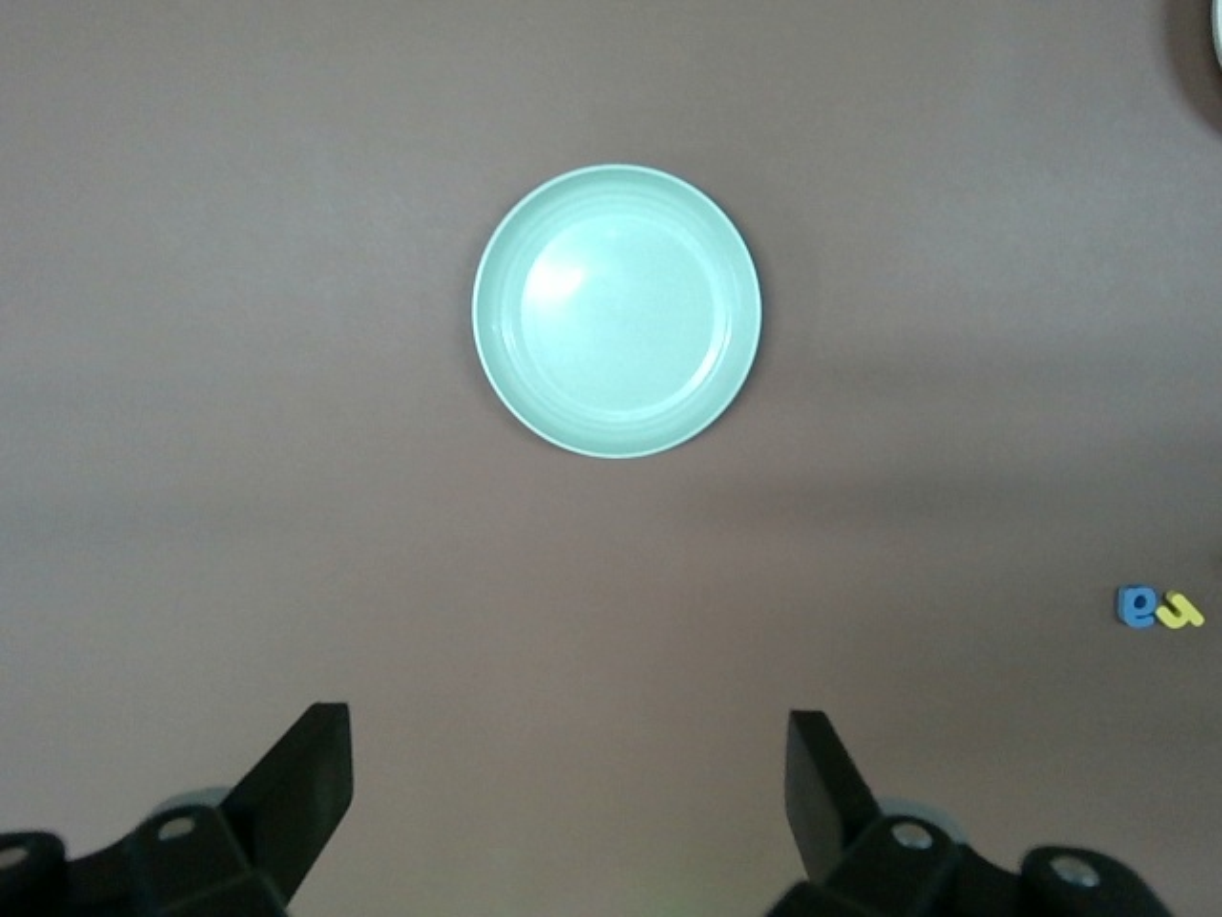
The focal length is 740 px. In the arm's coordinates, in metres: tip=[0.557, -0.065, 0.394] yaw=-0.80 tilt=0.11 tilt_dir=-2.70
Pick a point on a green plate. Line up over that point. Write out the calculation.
Green plate: at (617, 312)
Going straight down, the gripper lands at: (620, 454)
Offset right in the picture ≈ -0.001 m
Offset up in the picture ≈ 0.101 m
Picture right, in the arm's axes = (cos(yaw), sin(yaw)) = (cos(-0.80), sin(-0.80)) = (0.697, -0.717)
Picture up, in the arm's axes = (-sin(yaw), cos(yaw)) = (0.717, 0.697)
Move = offset right · picture right + offset up · picture up = -0.001 · (0.697, -0.717) + 0.101 · (0.717, 0.697) = (0.072, 0.071) m
Goal = tip + move = (0.557, -0.065) + (0.072, 0.071) = (0.629, 0.006) m
Length of the move = √(0.072² + 0.071²) = 0.101 m
Lined up to begin with (within 0.02 m)? 0.101 ≥ 0.02, so no
